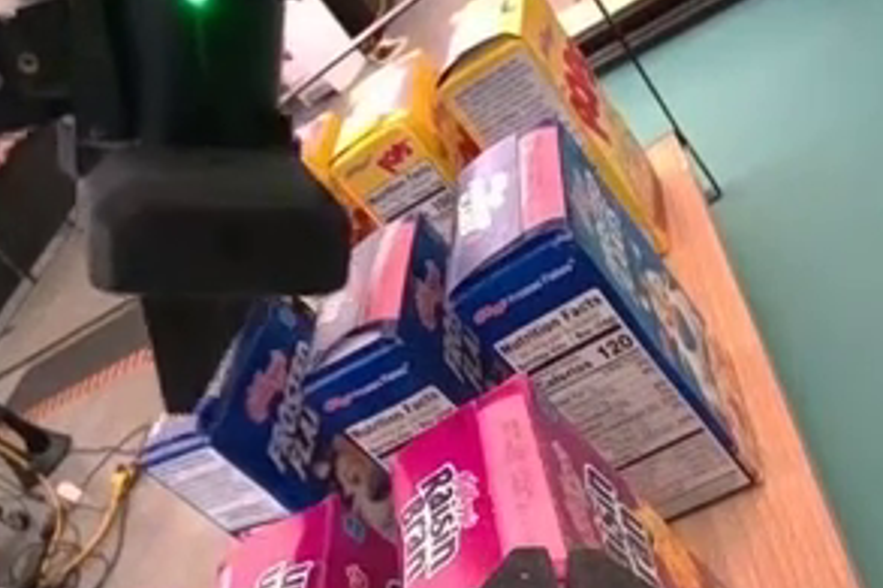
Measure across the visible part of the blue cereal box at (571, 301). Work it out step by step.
True span ≈ 13.7 cm
Edge pixels: (467, 165), (719, 496)
Span in pixels = √((719 − 467)² + (496 − 165)²) = 416 px
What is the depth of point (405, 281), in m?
0.307
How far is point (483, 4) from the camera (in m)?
0.421
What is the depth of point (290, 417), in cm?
35.0
